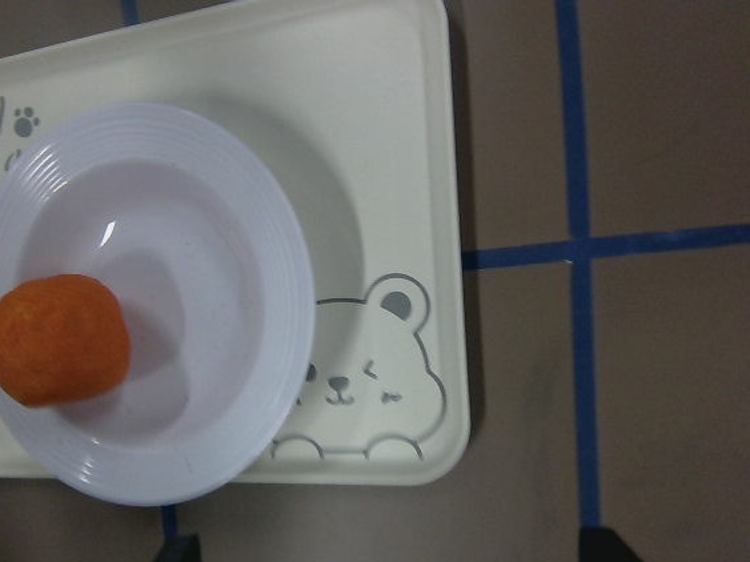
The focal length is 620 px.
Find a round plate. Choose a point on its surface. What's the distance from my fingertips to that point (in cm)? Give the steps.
Where the fingertips would meet: at (386, 546), depth: about 16.0 cm
Round plate: at (143, 199), depth: about 36.3 cm
Forward = object depth - fingertip depth = 36.3 - 16.0 = 20.3 cm
Right of the fingertips: about -13.0 cm
Down from the fingertips: about -12.9 cm
Total distance = sqrt(forward^2 + right^2 + down^2) = sqrt(20.3^2 + (-13.0)^2 + (-12.9)^2) = 27.3 cm
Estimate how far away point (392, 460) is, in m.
0.333
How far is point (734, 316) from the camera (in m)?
0.283
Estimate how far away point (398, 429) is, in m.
0.331
